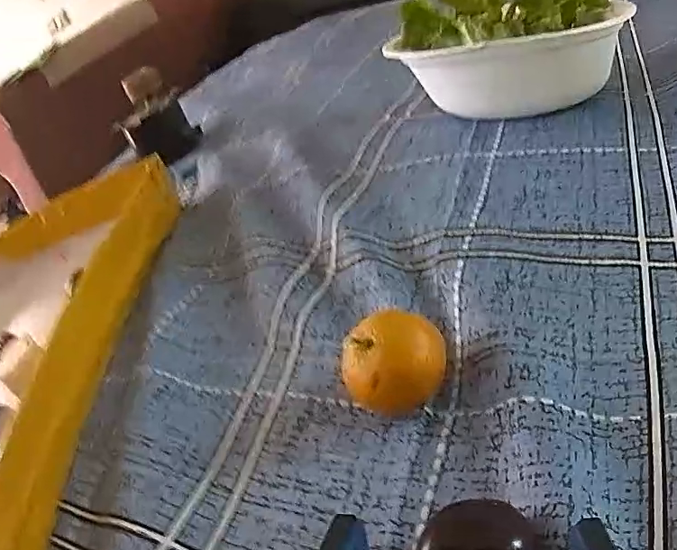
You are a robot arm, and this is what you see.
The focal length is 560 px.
Query: From where this photo was taken, how far away is point (151, 479)? Tell me briefly.
Result: Point (151, 479) sits 19.9 centimetres from the camera.
Query: Compute the depth of point (639, 160) in camera coordinates. Tell me briefly.
Result: In camera coordinates, point (639, 160) has a depth of 23.5 centimetres.
Query: Does the gap between the lens and point (123, 56) exceed 300 centimetres?
Result: No.
Query: depth from camera for point (156, 147)
Tell me briefly.
Result: The camera's distance to point (156, 147) comes out to 48.4 centimetres.
Query: camera to point (224, 31) longer than camera to point (567, 101)?
Result: Yes.
Query: Measure point (567, 101) to point (151, 479), straight line. Tell me briefly.
Result: Going straight from point (567, 101) to point (151, 479) covers 27.7 centimetres.
Query: Estimate the camera's range to point (76, 221). Tell me briefly.
Result: Point (76, 221) has a depth from the camera of 41.5 centimetres.
Query: what is distance between point (123, 56) and point (76, 221)
Answer in a sentence.
Result: Taking depth into account, point (123, 56) and point (76, 221) are 124.7 centimetres apart.
